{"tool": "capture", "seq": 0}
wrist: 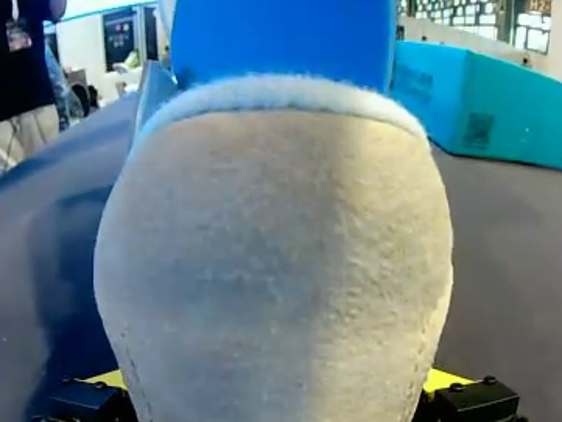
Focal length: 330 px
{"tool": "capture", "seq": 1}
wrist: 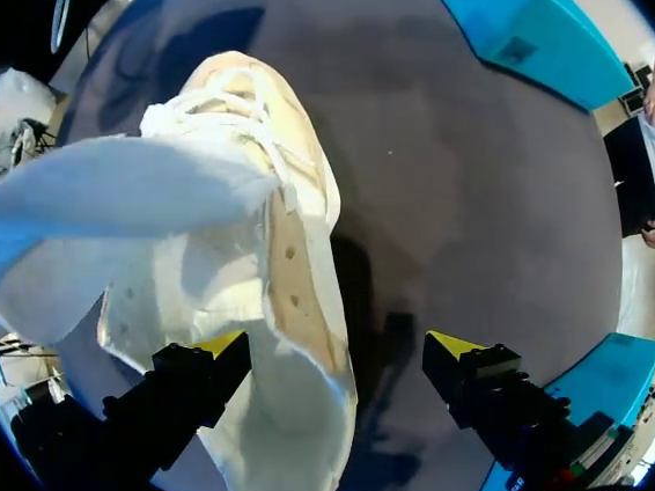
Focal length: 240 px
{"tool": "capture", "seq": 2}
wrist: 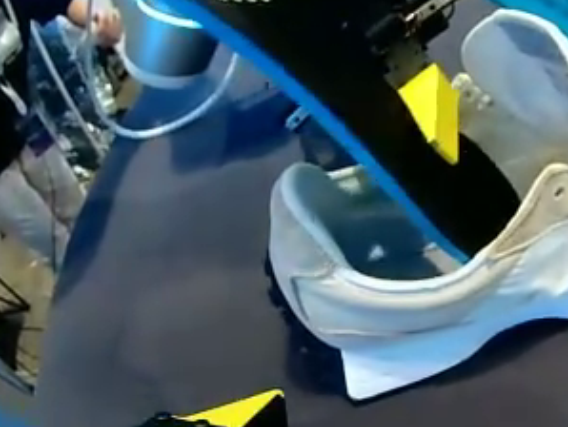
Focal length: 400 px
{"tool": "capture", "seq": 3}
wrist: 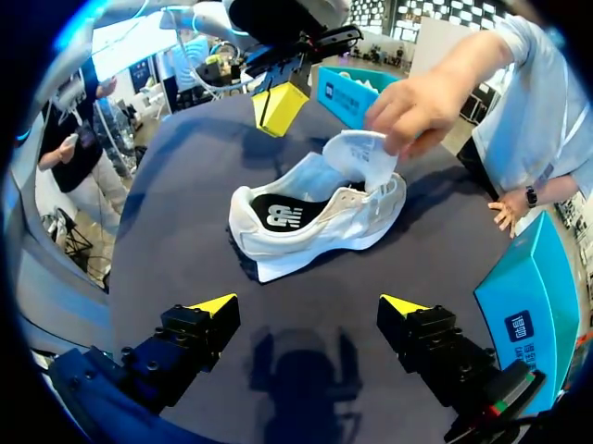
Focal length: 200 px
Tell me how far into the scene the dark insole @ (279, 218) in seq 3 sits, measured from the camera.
The dark insole @ (279, 218) in seq 3 sits about 228 mm away.
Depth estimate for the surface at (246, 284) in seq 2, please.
295 mm or so.
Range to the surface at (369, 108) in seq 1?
It's 179 mm away.
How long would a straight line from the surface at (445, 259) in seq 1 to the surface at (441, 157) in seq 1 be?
Somewhere around 85 mm.
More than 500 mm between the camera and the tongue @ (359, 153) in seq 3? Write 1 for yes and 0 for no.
0
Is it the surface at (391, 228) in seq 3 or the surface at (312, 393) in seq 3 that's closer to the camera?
It looks like the surface at (312, 393) in seq 3 is nearer.
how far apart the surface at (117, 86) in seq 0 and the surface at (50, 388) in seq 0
4713 mm or so.
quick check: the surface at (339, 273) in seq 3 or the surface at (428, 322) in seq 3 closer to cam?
The nearer one is the surface at (428, 322) in seq 3.
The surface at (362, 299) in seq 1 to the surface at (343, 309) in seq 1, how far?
It's about 16 mm.
